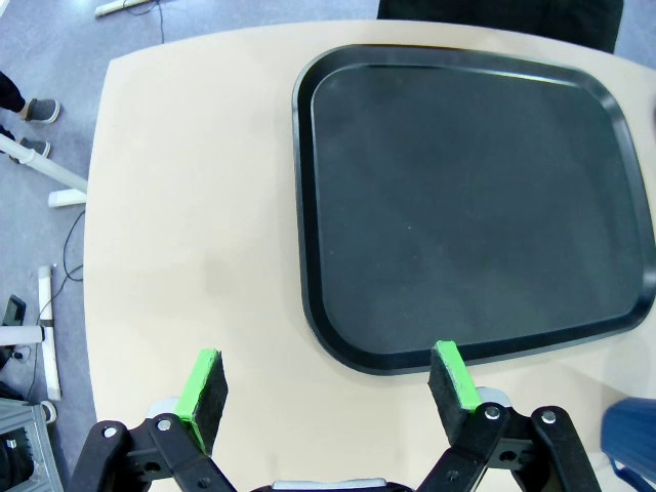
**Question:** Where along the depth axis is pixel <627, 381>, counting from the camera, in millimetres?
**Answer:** It's 260 millimetres away.

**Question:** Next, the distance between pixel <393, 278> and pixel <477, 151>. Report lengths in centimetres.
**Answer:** 12.9 centimetres

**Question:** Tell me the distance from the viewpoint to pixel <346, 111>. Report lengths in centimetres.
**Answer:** Somewhere near 28.7 centimetres.

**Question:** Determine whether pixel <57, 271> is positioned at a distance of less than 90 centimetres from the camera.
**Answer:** No

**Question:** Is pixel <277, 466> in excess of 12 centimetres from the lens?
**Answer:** Yes

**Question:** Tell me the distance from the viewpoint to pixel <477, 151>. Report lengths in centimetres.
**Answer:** Its depth is about 28.4 centimetres.

